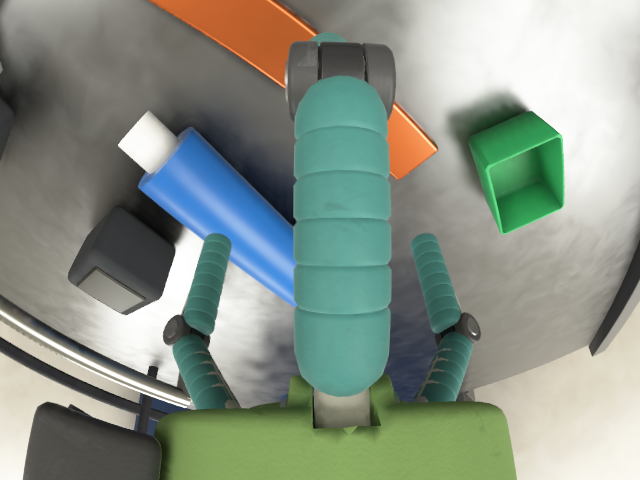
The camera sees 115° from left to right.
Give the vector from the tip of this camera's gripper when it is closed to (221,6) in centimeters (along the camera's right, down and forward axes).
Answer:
(-6.7, -13.7, 3.6)

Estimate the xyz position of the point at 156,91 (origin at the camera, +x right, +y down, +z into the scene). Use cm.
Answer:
(-13.8, -12.6, 22.4)

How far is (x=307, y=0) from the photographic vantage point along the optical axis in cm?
18.0

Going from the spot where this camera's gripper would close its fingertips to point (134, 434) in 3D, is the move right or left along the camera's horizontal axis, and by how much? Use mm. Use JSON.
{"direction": "left", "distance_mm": 30}

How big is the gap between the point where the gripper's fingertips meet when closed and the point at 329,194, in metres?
0.092

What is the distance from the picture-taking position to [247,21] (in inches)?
6.92

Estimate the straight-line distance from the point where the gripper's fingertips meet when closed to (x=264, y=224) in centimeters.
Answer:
15.7

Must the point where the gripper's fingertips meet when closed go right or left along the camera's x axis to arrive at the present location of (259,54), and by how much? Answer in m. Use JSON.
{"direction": "left", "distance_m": 0.044}

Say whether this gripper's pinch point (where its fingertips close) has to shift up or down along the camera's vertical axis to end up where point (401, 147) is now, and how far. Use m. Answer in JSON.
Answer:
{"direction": "up", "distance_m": 0.059}

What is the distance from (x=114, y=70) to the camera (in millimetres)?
203

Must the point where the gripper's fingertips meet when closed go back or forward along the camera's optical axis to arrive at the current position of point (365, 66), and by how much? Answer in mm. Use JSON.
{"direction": "back", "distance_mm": 88}

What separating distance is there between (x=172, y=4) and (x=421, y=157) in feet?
0.767

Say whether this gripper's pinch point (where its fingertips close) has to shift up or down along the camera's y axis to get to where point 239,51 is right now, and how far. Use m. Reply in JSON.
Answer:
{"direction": "up", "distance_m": 0.113}

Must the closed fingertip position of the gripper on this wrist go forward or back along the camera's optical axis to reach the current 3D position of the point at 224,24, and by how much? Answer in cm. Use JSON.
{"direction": "forward", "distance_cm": 4.6}

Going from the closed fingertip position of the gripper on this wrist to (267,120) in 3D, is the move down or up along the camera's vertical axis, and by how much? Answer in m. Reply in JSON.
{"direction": "up", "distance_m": 0.082}

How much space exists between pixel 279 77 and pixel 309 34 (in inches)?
1.54

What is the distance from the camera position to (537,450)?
5.653 feet

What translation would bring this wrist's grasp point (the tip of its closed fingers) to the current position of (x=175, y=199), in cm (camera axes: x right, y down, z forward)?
(-11.4, -1.2, 9.9)

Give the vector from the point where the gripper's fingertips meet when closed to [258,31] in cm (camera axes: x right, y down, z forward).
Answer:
(-4.3, -12.3, 5.2)
